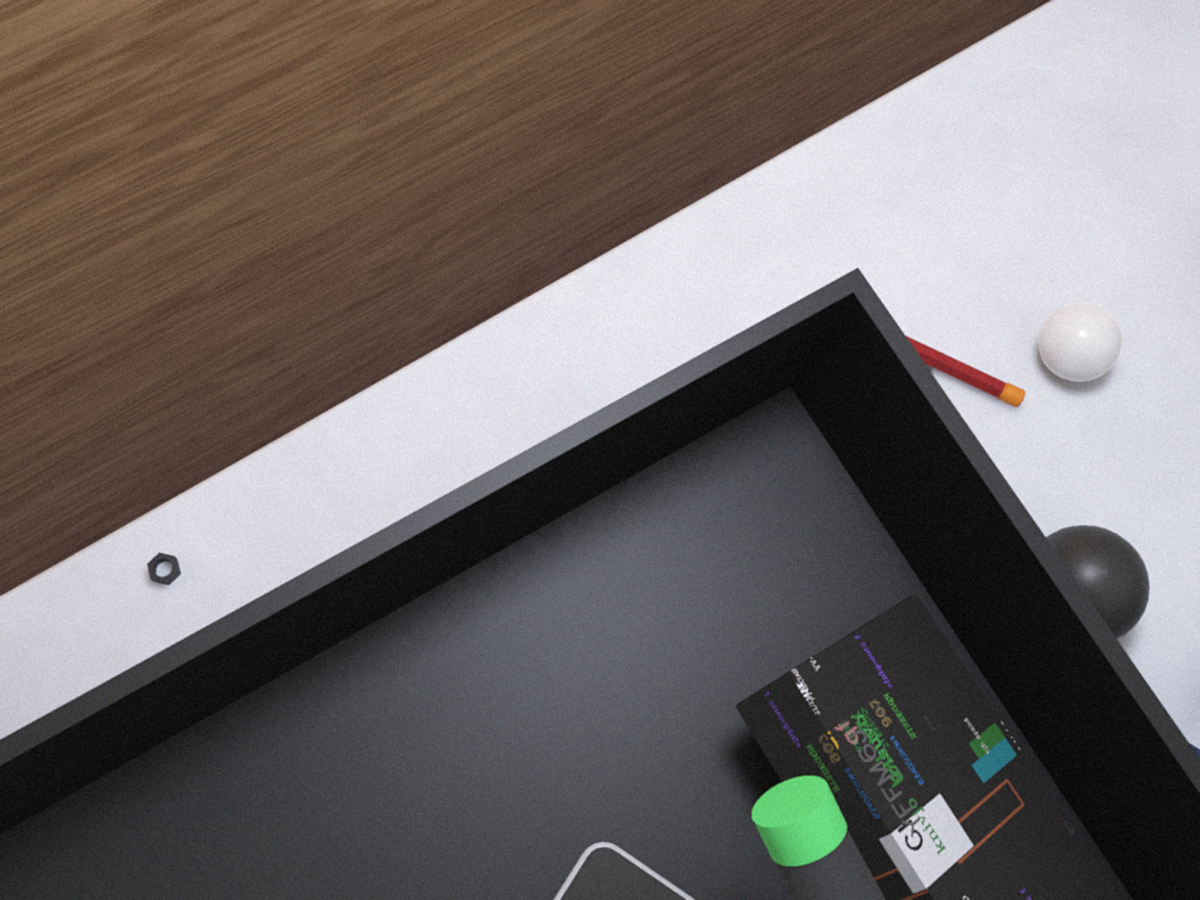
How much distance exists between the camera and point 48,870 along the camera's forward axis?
0.591 m

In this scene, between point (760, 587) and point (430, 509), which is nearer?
point (430, 509)

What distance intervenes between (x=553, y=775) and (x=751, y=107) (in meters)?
0.856

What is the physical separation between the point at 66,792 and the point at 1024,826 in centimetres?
41.0

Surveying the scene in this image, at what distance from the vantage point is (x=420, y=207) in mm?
1083

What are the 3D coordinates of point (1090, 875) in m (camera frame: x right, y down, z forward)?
(0.212, 0.184, 0.596)

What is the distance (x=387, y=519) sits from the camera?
0.654 meters

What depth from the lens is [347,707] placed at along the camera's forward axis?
2.046ft

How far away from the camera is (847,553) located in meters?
0.668

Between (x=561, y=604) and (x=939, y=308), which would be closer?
(x=561, y=604)

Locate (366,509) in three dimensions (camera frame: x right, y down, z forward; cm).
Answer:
(-11.1, 2.8, 65.4)

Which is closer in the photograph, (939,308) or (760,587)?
(760,587)

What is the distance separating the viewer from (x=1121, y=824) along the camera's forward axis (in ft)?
1.981

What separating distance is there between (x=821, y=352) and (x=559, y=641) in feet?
0.592

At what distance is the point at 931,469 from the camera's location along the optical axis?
0.597 m

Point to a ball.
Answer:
(1080, 341)

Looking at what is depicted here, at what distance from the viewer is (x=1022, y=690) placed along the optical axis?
2.053 feet

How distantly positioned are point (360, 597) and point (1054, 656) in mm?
292
